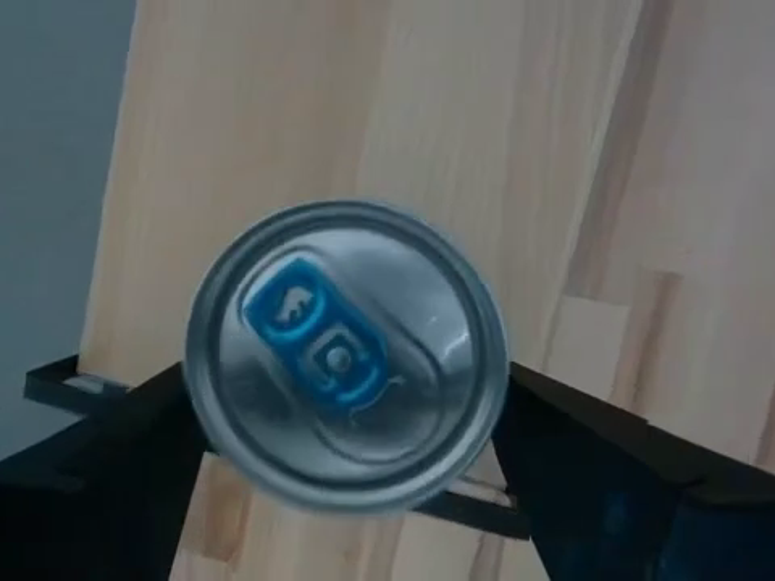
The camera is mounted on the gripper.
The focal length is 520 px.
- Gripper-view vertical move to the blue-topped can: up
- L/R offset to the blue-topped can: left: 0.4 centimeters
